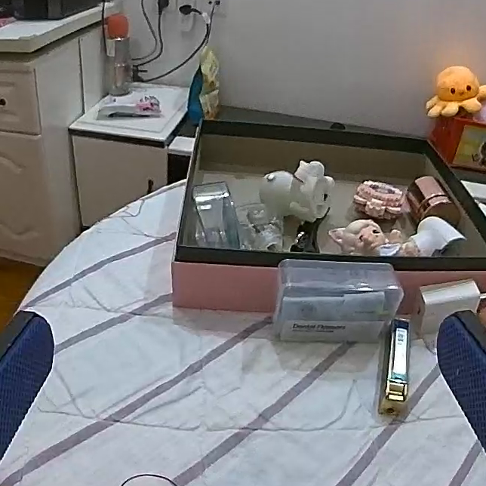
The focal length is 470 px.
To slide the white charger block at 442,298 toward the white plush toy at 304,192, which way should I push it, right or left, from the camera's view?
Left
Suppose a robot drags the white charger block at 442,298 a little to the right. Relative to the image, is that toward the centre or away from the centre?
Away from the centre
